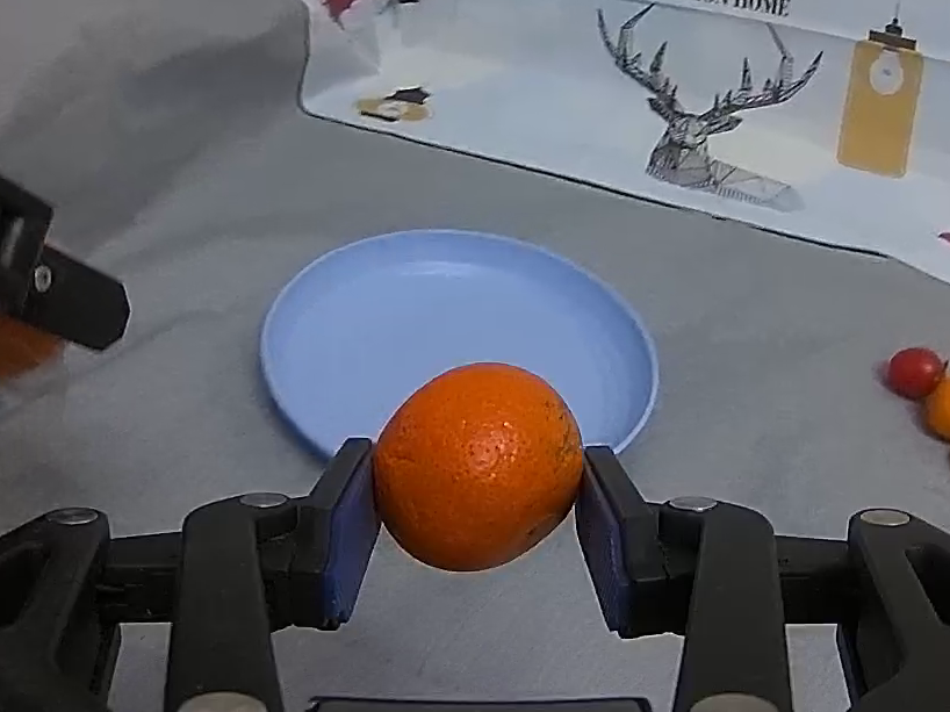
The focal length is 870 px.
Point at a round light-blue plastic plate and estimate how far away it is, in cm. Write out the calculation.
Position in the image: (382, 314)
Opposite edges: (260, 344), (650, 338)
Span in pixels = sqrt((650 - 260)**2 + (344 - 338)**2) = 390 px
Actual span ~ 20.0 cm
Distance from the camera = focal length * actual span / span in pixels = 870 * 20.0 / 390 = 44.6 cm
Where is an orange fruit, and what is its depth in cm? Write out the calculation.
Position in the image: (479, 466)
Opposite edges: (395, 537), (559, 397)
Span in pixels = sqrt((559 - 395)**2 + (537 - 397)**2) = 216 px
Actual span ~ 3.3 cm
Distance from the camera = focal length * actual span / span in pixels = 870 * 3.3 / 216 = 13.3 cm
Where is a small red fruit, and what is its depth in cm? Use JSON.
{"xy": [911, 372], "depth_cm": 45.1}
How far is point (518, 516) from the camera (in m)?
0.12
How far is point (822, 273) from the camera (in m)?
0.55
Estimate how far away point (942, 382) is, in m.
0.43
